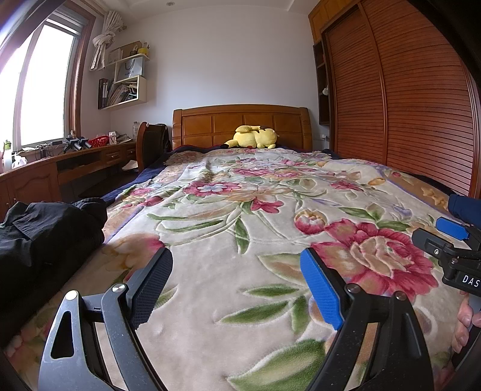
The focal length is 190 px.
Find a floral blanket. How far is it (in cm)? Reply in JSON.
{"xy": [236, 319], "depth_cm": 18.1}
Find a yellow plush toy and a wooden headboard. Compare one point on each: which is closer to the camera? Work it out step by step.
Yellow plush toy: at (248, 136), depth ≈ 154.0 cm
Wooden headboard: at (206, 127), depth ≈ 172.4 cm
Depths: 154.0 < 172.4
Answer: yellow plush toy
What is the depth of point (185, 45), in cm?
144.9
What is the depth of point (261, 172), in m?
0.906
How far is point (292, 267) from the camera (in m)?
0.263
